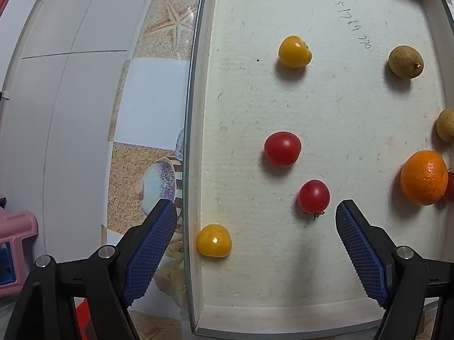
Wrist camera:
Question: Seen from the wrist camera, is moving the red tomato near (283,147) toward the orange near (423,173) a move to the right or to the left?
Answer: right

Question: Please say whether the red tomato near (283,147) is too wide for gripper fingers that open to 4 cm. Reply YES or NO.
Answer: NO

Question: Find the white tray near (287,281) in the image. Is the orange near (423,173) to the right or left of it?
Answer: right

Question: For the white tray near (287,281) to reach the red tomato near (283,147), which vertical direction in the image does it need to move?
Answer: up

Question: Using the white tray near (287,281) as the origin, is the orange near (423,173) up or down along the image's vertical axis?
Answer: up

